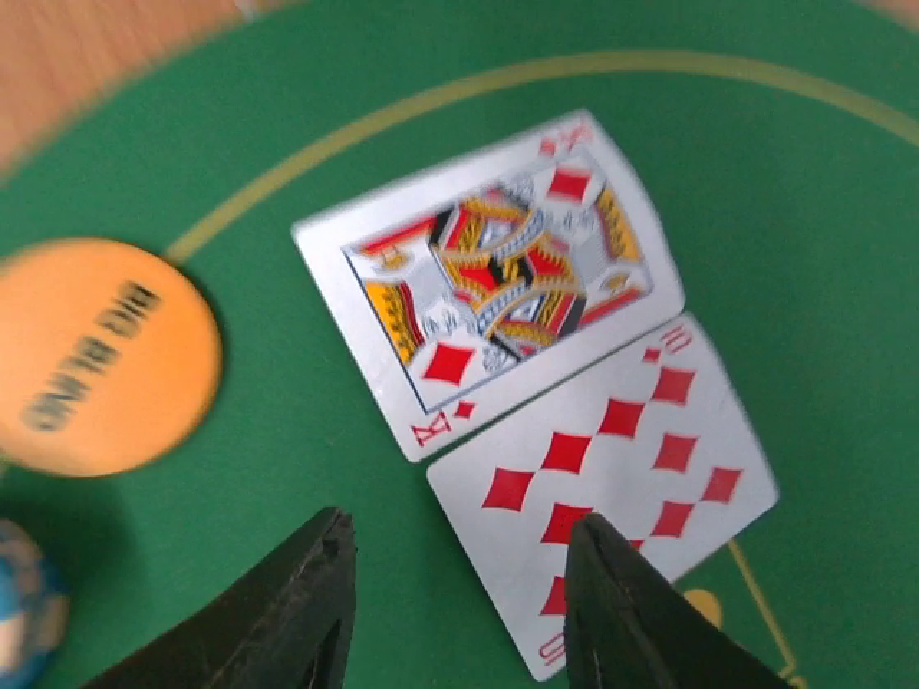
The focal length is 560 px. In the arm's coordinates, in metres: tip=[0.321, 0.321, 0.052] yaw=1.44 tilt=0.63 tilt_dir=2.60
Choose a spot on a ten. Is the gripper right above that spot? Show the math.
Ten: pixel (618, 460)
Where the gripper would land: (421, 493)
Error right in the image ~ 0.052 m
Error up in the image ~ 0.006 m
Image right, in the arm's axes = (cos(yaw), sin(yaw)) = (cos(1.44), sin(1.44)) = (0.130, 0.991)
Image up, in the arm's axes = (-sin(yaw), cos(yaw)) = (-0.991, 0.130)
Move = error right * image right + error up * image up = 0.052 * (0.130, 0.991) + 0.006 * (-0.991, 0.130) = (0.001, 0.052) m
New position = tip + move = (0.321, 0.321) + (0.001, 0.052) = (0.322, 0.373) m
Length of the move = sqrt(0.001**2 + 0.052**2) = 0.052 m
Lined up (within 0.02 m)? 0.052 >= 0.02, so no
